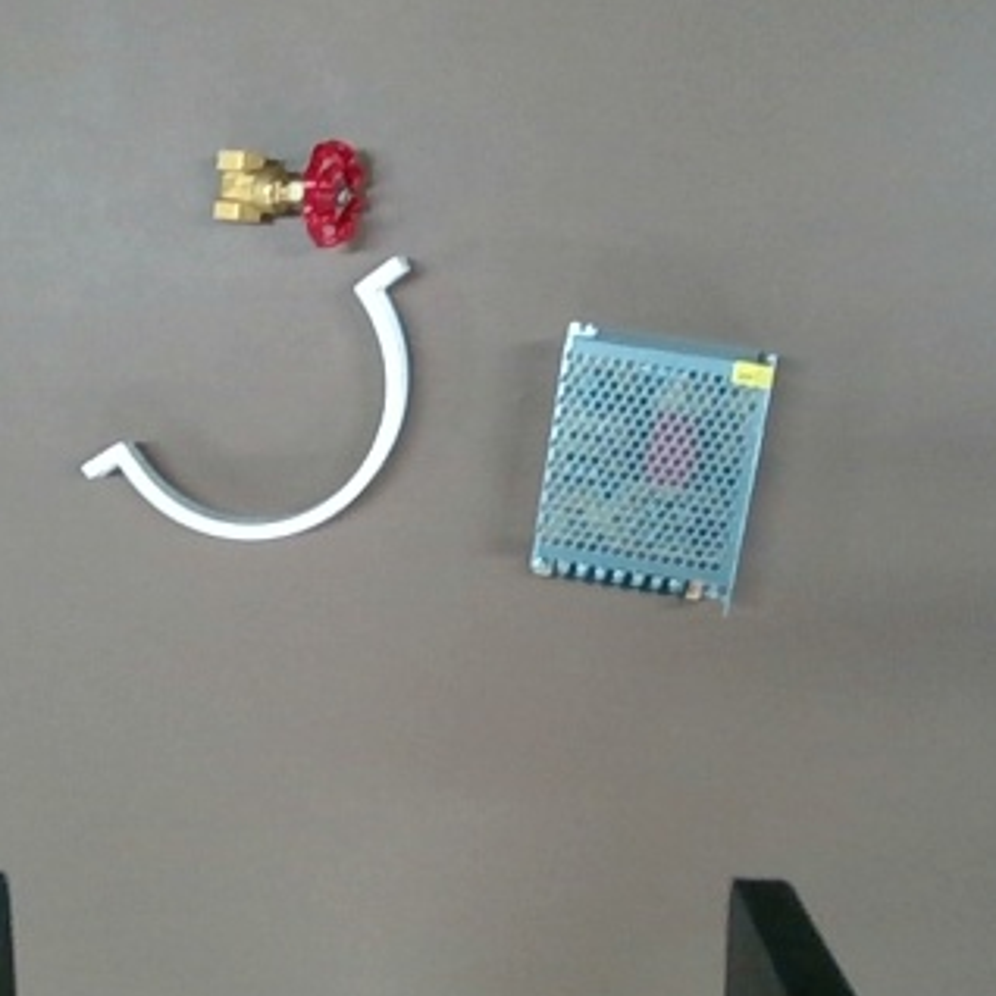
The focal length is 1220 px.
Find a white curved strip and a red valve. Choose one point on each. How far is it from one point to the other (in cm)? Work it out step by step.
White curved strip: pixel (126, 458), depth ≈ 63.0 cm
Red valve: pixel (333, 183), depth ≈ 58.0 cm
Gap across the image ≈ 17.2 cm
Depth gap = 63.0 - 58.0 = 5.0 cm
Straight-line distance = √(gap across the image² + depth gap²) = √(17.2² + 5.0²) = 17.9 cm
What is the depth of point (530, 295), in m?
0.617
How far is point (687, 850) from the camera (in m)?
0.656
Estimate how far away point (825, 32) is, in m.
0.583
